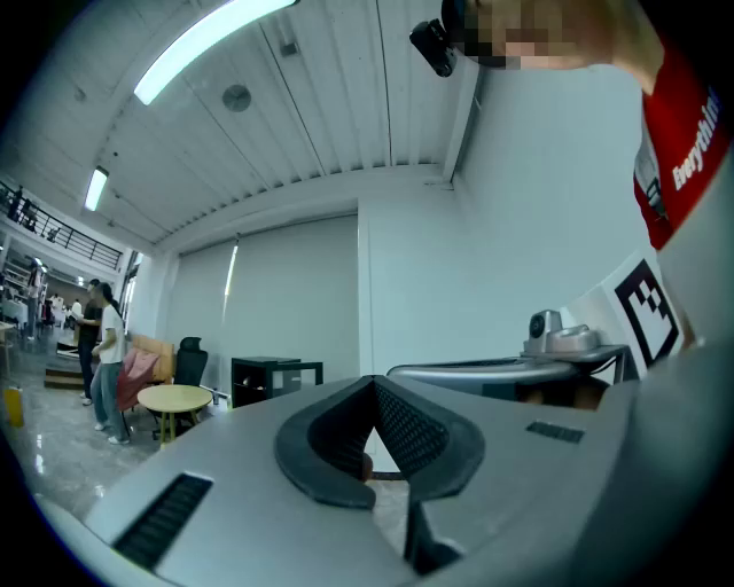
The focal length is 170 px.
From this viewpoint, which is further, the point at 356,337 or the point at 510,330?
the point at 356,337

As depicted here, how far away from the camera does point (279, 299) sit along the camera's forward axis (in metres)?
1.722

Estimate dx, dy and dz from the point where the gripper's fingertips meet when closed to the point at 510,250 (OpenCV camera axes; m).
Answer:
(0.910, -0.315, 0.813)

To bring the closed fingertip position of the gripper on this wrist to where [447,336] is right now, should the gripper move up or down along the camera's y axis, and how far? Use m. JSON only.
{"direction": "down", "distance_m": 0.287}

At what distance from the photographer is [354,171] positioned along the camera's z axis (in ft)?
5.523

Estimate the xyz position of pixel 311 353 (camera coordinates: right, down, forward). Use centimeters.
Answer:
(-54.2, 59.4, 153.7)

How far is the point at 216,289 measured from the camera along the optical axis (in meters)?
1.896

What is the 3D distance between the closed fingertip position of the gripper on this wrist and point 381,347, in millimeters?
1205

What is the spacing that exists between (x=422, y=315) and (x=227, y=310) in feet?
7.230

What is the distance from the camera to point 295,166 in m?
1.557

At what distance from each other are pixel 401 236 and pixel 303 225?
121.9 cm

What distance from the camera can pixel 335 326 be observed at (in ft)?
5.183

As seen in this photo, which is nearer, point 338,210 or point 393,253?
point 393,253

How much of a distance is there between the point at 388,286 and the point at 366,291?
18.1cm

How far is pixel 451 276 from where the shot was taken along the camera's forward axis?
1.319 metres

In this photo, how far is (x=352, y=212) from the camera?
73.63 inches

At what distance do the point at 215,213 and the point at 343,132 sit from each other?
214.0 cm

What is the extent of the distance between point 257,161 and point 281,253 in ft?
3.513

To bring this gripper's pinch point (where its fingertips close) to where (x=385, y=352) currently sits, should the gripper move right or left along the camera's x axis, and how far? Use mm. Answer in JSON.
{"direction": "right", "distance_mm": 118}

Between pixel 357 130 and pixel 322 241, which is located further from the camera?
pixel 322 241

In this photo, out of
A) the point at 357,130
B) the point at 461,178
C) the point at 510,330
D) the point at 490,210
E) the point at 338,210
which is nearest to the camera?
the point at 510,330

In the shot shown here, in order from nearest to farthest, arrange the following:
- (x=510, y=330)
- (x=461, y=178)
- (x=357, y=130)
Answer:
1. (x=510, y=330)
2. (x=357, y=130)
3. (x=461, y=178)

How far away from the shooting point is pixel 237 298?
1.804 meters

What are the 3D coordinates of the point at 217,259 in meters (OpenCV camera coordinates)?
(-2.206, -0.455, 2.034)

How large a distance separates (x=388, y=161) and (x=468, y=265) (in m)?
1.330

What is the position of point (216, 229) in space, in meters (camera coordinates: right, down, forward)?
(-2.112, -0.847, 1.868)

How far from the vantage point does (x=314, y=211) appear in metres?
1.841
